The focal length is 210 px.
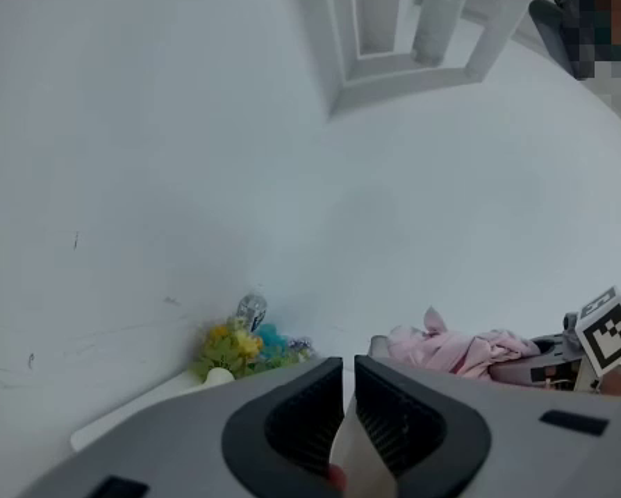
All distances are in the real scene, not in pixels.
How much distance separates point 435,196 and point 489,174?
0.752ft

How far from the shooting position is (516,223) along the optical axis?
1.653 feet

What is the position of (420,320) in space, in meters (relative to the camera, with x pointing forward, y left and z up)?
(0.577, -0.335, -0.227)

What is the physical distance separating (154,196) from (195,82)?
0.565ft

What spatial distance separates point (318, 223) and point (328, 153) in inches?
9.61

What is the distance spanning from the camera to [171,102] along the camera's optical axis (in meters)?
0.231

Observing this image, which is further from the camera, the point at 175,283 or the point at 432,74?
the point at 432,74

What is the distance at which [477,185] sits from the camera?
54.6cm

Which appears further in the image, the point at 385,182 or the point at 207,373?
the point at 385,182

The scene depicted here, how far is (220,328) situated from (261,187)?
1.124 feet

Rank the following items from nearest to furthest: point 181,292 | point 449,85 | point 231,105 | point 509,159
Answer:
point 231,105
point 181,292
point 509,159
point 449,85

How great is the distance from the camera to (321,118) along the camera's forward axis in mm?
647

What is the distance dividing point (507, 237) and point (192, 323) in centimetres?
92.1

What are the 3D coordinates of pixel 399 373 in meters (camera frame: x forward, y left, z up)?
(0.078, -0.037, -0.055)

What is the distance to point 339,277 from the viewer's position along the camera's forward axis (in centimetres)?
64.7

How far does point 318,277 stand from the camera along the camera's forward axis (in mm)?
663

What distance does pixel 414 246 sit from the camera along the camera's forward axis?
593mm

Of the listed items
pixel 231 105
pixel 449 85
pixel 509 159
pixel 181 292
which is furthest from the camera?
pixel 449 85

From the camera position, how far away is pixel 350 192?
65.2 cm

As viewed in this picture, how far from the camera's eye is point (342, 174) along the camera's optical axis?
66.2 centimetres

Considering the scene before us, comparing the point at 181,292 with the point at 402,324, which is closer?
the point at 181,292

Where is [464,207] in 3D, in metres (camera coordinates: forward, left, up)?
(0.556, -0.490, 0.134)

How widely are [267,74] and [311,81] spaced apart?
203 mm
